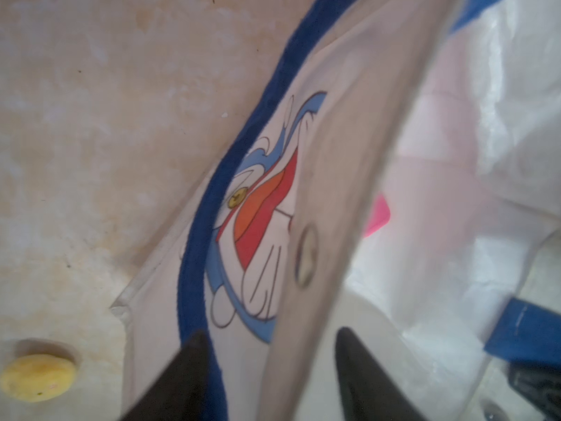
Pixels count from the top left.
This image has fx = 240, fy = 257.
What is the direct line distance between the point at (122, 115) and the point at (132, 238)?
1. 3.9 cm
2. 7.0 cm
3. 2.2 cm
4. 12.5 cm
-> 4. 12.5 cm
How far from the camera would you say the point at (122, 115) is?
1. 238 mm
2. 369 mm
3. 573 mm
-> 1. 238 mm
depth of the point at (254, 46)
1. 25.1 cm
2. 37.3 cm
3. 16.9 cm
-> 1. 25.1 cm
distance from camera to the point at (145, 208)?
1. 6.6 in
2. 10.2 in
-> 2. 10.2 in
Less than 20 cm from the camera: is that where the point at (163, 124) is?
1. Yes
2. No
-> 2. No
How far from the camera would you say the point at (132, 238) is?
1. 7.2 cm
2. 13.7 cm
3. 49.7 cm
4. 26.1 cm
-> 4. 26.1 cm
